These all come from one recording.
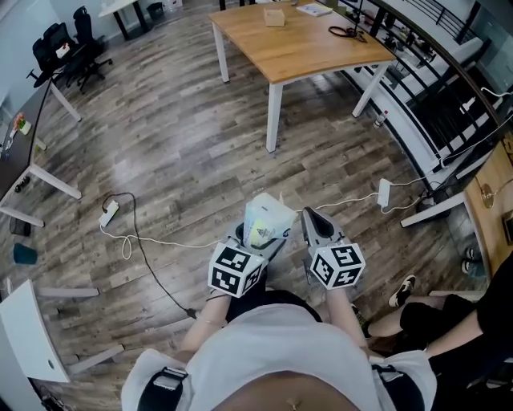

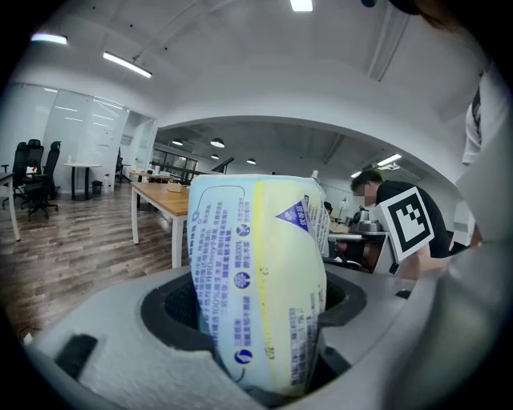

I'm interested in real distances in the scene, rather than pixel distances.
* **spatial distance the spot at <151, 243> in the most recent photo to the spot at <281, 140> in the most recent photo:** 6.16 meters.
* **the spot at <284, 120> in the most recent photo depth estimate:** 1.65 meters.
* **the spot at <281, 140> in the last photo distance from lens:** 5.47 meters.
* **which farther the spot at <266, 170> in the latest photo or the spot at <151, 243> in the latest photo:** The spot at <266, 170> in the latest photo.
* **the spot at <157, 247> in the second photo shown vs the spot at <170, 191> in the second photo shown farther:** The spot at <157, 247> in the second photo shown.
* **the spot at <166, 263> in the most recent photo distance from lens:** 1.05 meters.
